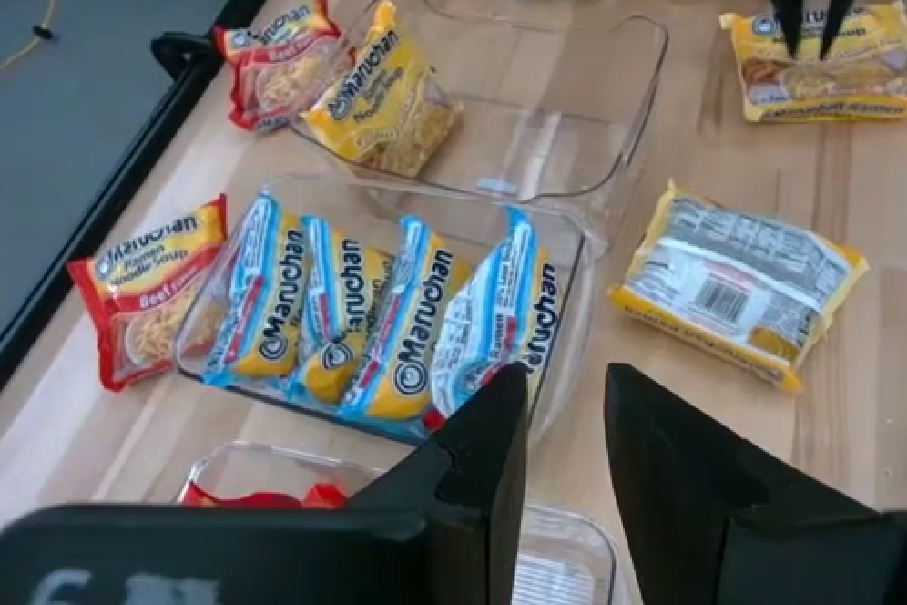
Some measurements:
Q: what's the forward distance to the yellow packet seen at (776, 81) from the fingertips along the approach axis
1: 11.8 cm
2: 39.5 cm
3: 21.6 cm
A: 2
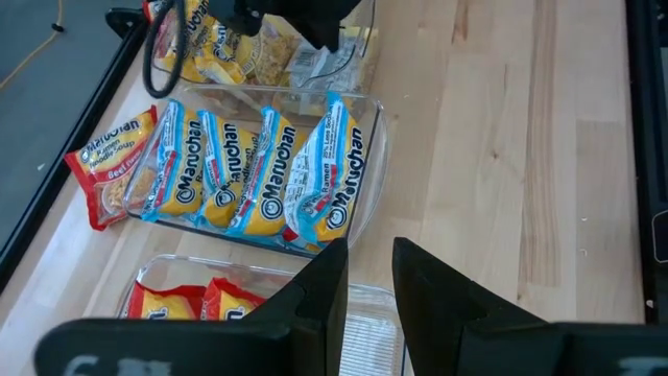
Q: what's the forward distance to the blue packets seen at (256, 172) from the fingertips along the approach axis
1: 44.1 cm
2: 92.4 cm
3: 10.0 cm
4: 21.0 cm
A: 4
